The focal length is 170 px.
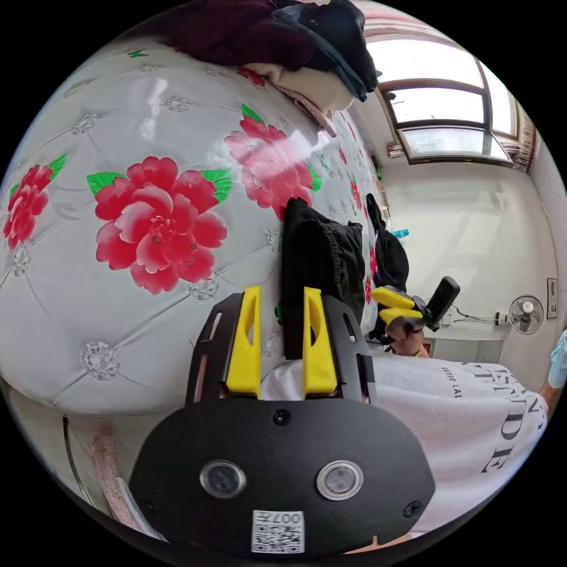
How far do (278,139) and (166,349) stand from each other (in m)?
0.421

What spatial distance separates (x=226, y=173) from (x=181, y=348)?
0.231m

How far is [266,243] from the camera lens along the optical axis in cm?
25.3

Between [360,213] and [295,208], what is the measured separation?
650 millimetres

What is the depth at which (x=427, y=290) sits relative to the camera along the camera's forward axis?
1.570 metres

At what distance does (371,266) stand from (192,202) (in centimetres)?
99.0

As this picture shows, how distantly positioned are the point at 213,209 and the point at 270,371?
0.251 metres

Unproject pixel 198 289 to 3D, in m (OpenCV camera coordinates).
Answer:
(-0.098, 0.001, 0.172)

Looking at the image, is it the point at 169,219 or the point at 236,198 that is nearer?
the point at 169,219

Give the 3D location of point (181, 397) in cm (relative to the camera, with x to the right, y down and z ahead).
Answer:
(-12.0, 12.4, 14.2)

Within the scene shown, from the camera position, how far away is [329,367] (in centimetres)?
6.9

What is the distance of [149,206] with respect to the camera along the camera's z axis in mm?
125

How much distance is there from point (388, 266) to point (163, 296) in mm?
1295

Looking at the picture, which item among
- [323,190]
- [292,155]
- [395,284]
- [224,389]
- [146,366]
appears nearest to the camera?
[224,389]

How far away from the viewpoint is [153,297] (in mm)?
133

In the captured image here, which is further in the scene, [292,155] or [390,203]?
[390,203]

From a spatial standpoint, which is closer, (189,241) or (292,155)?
(189,241)

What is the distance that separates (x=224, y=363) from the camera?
69 mm

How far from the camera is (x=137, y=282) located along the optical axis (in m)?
0.121

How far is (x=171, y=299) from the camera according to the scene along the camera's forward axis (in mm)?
147

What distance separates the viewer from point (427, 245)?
159.3 centimetres

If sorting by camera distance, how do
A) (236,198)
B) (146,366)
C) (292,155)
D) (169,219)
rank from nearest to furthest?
1. (146,366)
2. (169,219)
3. (236,198)
4. (292,155)

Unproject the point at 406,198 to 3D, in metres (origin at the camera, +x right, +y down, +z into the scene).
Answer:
(1.702, -1.267, 1.780)
